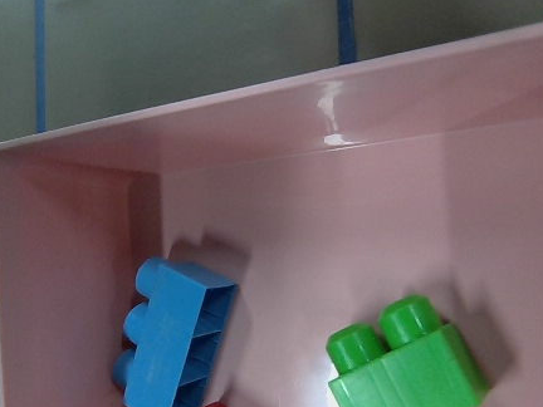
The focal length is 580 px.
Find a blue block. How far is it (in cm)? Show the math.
Position in the image: (174, 328)
Endpoints: (125, 331), (214, 358)
Size in pixels = √((214 - 125)² + (358 - 331)²) = 93 px
Physical size ≈ 5.9 cm
Depth = focal length · physical size / size in pixels = 580 · 5.9 / 93 = 36.8 cm
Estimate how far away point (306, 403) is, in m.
0.342
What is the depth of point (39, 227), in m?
0.341
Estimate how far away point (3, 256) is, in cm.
32.0
